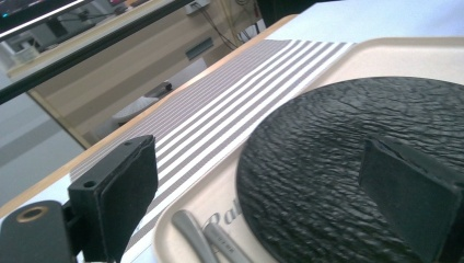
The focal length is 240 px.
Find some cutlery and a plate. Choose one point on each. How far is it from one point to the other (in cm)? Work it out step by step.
Cutlery: at (203, 239), depth ≈ 19.4 cm
Plate: at (339, 136), depth ≈ 21.1 cm
Gap across the image ≈ 14.6 cm
Depth gap = 21.1 - 19.4 = 1.7 cm
Total distance = √(gap across the image² + depth gap²) = √(14.6² + 1.7²) = 14.7 cm
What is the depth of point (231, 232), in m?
0.194
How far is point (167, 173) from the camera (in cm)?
28.7
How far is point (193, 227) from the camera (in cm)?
20.7
